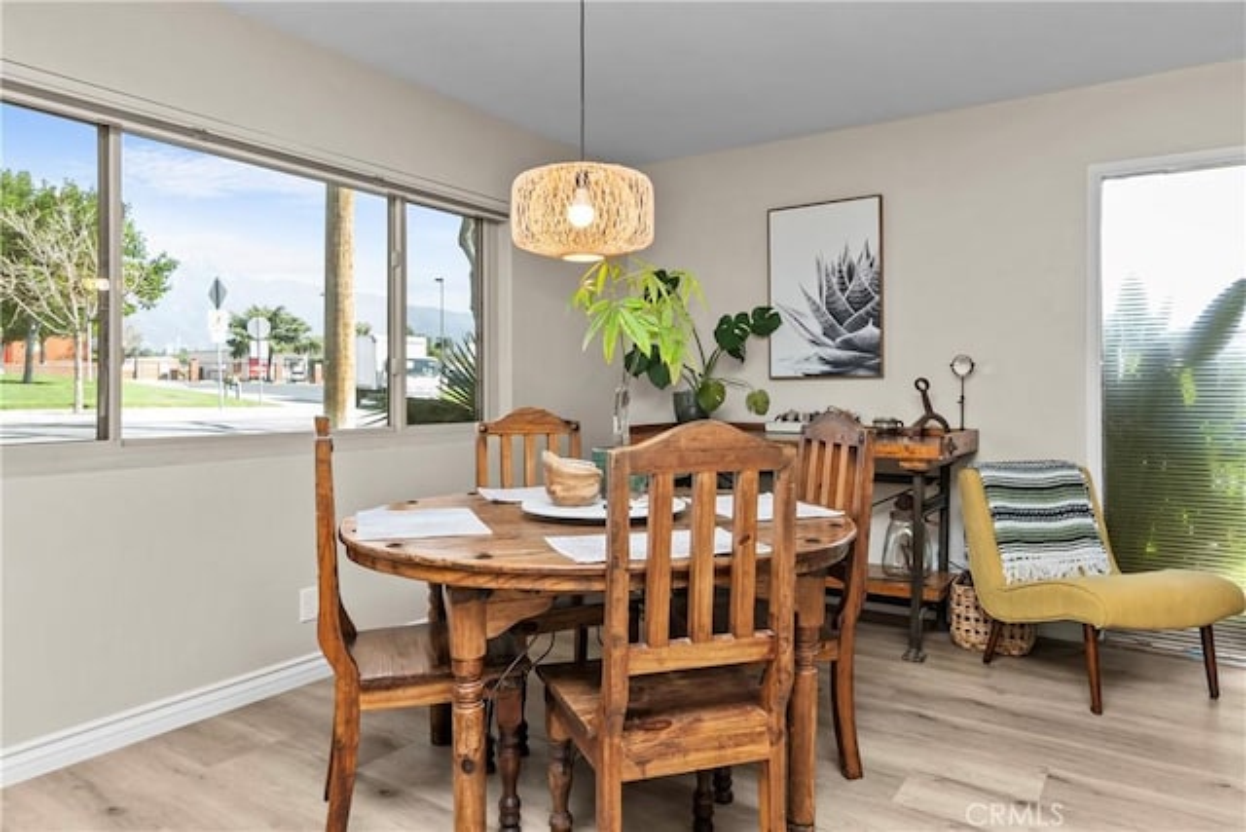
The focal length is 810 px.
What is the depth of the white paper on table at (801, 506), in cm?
233.4
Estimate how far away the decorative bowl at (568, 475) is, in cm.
227.5
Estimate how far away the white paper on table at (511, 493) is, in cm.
261.1
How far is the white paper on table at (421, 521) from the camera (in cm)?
209.8
